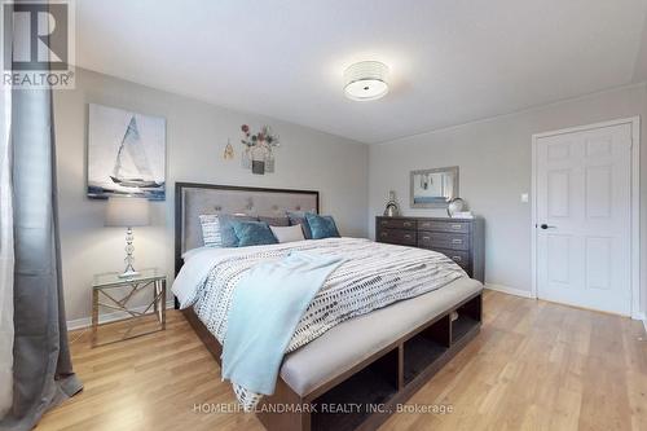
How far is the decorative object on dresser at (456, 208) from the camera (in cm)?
385.0
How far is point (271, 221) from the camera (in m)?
3.28
